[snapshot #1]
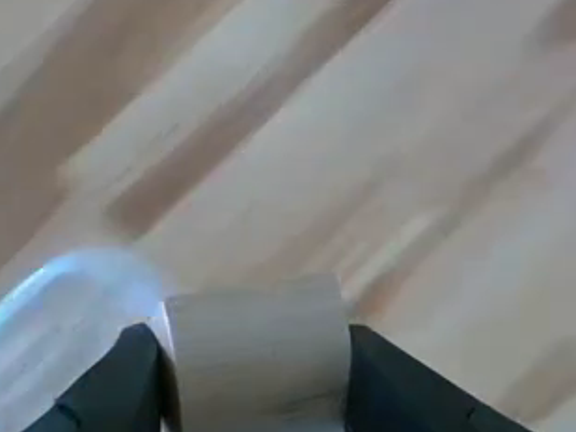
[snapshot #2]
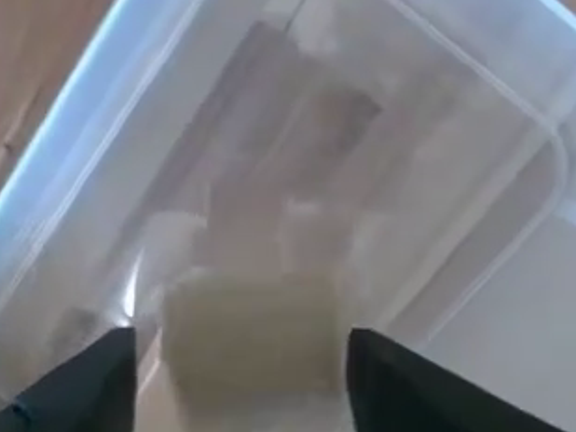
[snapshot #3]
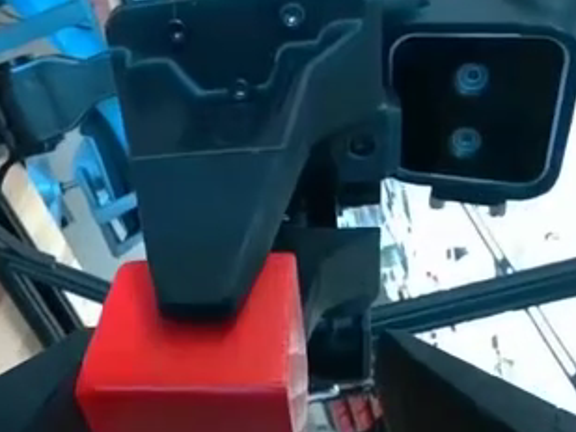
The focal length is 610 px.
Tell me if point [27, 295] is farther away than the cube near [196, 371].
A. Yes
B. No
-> A. Yes
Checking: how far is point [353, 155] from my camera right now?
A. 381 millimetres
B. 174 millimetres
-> B. 174 millimetres
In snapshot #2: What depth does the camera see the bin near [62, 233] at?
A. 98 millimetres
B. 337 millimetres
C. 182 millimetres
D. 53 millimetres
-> C. 182 millimetres
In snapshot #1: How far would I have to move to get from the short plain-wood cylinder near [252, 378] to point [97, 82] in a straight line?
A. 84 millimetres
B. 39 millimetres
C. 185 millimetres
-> C. 185 millimetres
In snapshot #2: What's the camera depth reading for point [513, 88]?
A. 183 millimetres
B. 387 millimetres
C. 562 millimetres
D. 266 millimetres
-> A. 183 millimetres
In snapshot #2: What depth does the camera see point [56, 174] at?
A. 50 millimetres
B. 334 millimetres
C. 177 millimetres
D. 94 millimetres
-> C. 177 millimetres
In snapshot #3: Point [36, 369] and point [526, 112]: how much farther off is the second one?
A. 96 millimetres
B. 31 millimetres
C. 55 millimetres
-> A. 96 millimetres
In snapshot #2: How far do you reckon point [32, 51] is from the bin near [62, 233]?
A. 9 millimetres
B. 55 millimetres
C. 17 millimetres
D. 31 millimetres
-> B. 55 millimetres
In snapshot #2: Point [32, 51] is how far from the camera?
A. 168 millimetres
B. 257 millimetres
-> A. 168 millimetres
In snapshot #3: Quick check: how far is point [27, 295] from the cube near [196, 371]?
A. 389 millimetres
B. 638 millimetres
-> B. 638 millimetres
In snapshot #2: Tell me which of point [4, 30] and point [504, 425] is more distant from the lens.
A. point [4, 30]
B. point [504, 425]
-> A. point [4, 30]
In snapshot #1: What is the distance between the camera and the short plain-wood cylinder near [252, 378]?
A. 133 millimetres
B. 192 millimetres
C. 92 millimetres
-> C. 92 millimetres
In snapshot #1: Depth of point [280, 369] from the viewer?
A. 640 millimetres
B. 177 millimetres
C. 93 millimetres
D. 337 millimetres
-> C. 93 millimetres
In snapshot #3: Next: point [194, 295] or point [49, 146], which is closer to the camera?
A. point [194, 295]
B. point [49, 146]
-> A. point [194, 295]
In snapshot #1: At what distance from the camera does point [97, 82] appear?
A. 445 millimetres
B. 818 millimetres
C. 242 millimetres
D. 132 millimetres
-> C. 242 millimetres
